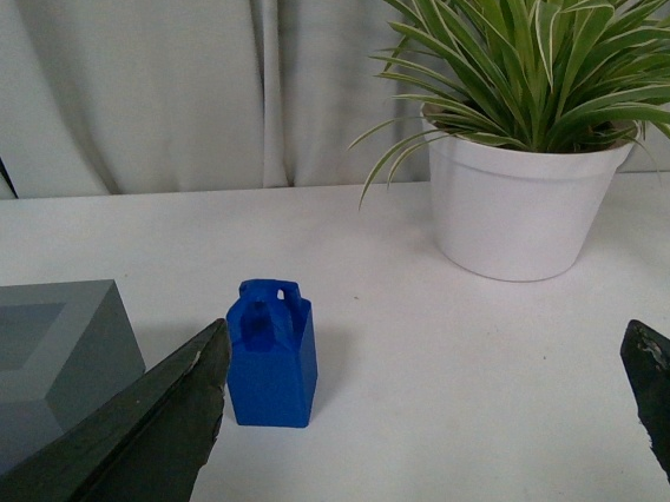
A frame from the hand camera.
Which half of the photo could be discarded by mistake without losing the green plant, left or right? -> Left
Would shoving the green plant leftward bring it closer to the middle of the picture? -> Yes
